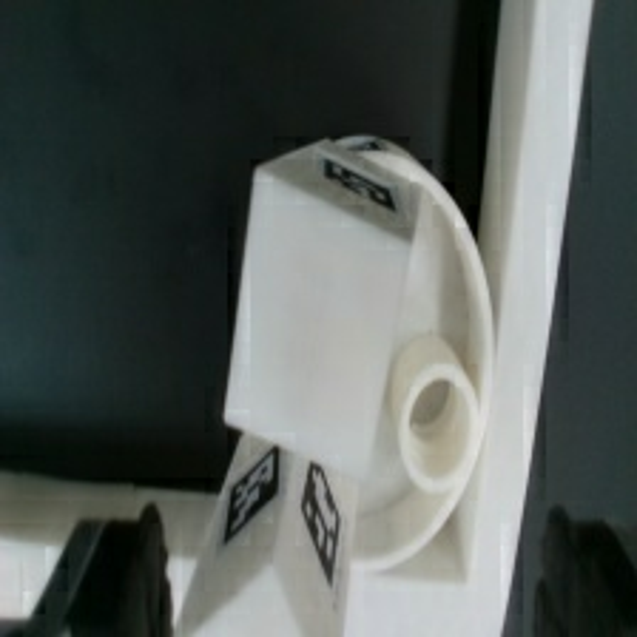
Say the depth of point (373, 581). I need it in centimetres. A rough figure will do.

19cm

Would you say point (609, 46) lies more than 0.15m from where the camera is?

yes

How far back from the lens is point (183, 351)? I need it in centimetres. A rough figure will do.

20cm

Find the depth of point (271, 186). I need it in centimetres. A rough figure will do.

9cm

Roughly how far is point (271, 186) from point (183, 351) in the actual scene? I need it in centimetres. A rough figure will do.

12cm

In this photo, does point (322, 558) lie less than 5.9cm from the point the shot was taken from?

no

